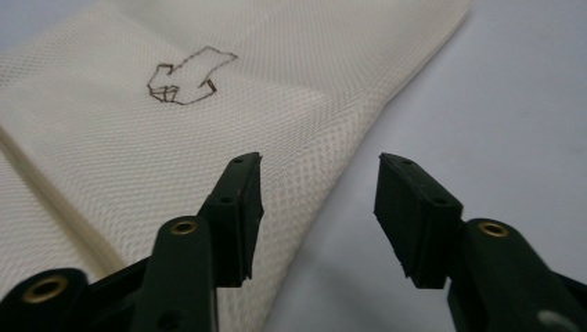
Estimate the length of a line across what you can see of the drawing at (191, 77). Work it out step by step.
True size ≈ 6.7 cm
Edge pixels: (150, 94), (235, 60)
Apparent size = √((235 − 150)² + (94 − 60)²) = 92 px
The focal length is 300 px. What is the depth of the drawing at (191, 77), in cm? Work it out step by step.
Depth = focal length × true size ÷ apparent size = 300 × 6.7 ÷ 92 = 21.8 cm
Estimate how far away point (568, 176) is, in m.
0.145
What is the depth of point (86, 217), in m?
0.154
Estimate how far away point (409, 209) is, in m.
0.079
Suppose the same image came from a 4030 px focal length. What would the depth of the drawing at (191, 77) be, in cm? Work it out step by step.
Depth = focal length × true size ÷ apparent size = 4030 × 6.7 ÷ 92 = 293.5 cm
